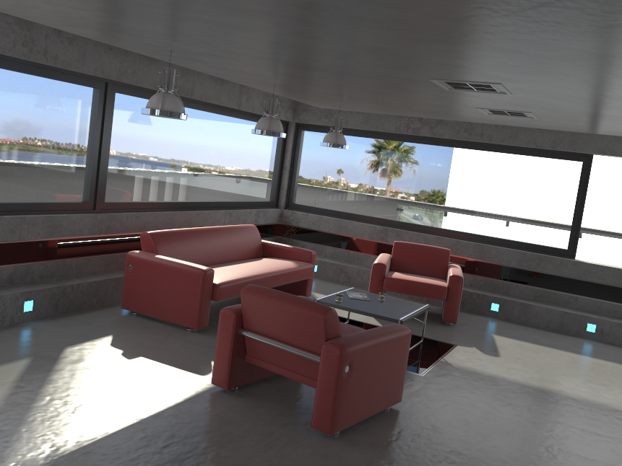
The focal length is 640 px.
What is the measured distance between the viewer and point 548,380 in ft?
21.2

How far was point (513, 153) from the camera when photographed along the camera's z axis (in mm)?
9396

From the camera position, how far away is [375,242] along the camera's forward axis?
1026 cm

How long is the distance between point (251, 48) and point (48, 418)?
9.60 feet

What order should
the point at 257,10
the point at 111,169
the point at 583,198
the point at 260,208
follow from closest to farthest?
the point at 257,10
the point at 111,169
the point at 583,198
the point at 260,208

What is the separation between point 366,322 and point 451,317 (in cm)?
118

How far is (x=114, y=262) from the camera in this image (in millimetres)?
7513

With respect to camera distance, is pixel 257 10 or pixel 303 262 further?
pixel 303 262

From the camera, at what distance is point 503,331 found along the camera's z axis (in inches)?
329

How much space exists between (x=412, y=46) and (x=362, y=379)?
230 cm

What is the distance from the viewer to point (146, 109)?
5.33 m

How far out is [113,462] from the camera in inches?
147

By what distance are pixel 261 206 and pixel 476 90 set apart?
18.5ft

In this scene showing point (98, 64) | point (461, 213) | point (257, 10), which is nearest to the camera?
point (257, 10)

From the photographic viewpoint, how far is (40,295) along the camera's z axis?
20.3 ft

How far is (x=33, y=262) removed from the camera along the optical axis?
21.2 feet

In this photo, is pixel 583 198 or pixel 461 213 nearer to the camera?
pixel 583 198

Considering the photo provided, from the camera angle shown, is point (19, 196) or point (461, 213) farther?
point (461, 213)

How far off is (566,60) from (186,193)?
6.01m

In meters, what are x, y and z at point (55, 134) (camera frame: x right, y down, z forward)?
(-2.65, -1.02, 6.61)

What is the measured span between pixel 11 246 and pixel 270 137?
5.17m

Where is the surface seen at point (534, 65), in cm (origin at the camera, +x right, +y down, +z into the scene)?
(138, -103, 394)

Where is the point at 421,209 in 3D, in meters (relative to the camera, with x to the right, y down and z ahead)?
(1.74, -0.37, 10.09)
